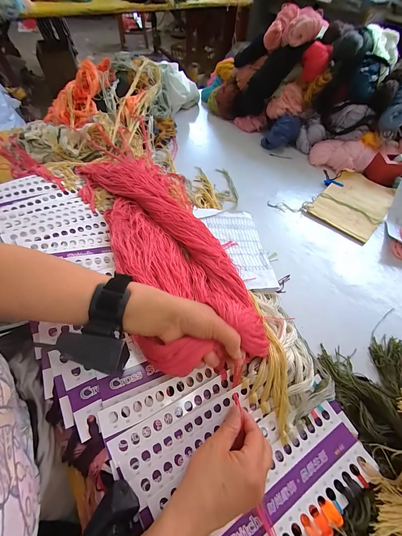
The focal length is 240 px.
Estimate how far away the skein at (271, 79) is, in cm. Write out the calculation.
Endpoints: (234, 116), (312, 42)
Real span ≈ 32.4 cm
Apparent span = sqrt((312 - 234)^2 + (116 - 42)^2) = 108 px
Distance = focal length * real span / apparent span = 240 * 32.4 / 108 = 72.0 cm
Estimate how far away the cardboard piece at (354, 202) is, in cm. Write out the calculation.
Endpoints: (325, 188), (384, 220)
Real span ≈ 16.4 cm
Apparent span = sqrt((384 - 325)^2 + (220 - 188)^2) = 67 px
Distance = focal length * real span / apparent span = 240 * 16.4 / 67 = 58.7 cm
